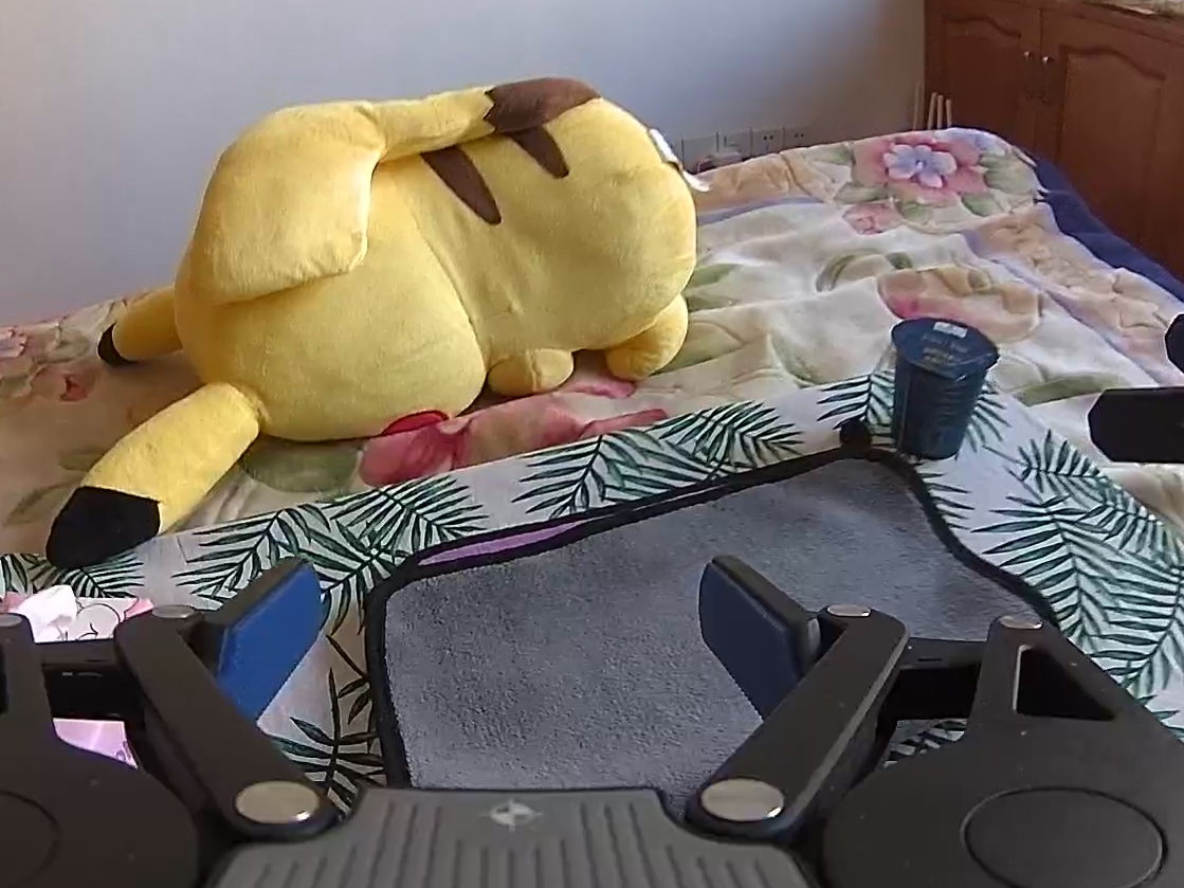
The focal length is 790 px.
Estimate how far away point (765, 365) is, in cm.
55.8
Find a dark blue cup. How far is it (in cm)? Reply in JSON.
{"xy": [945, 359], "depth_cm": 39.6}
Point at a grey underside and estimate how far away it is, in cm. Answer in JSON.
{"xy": [569, 665], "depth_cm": 32.1}
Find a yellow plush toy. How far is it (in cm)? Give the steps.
Position in the image: (376, 264)
Edges: (281, 112), (387, 427)
Size in pixels = sqrt((387 - 281)^2 + (427 - 112)^2) = 332 px
Real size ≈ 22.2 cm
Depth = focal length * real size / size in pixels = 790 * 22.2 / 332 = 52.8 cm
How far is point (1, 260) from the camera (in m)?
1.361
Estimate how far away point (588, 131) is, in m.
0.529
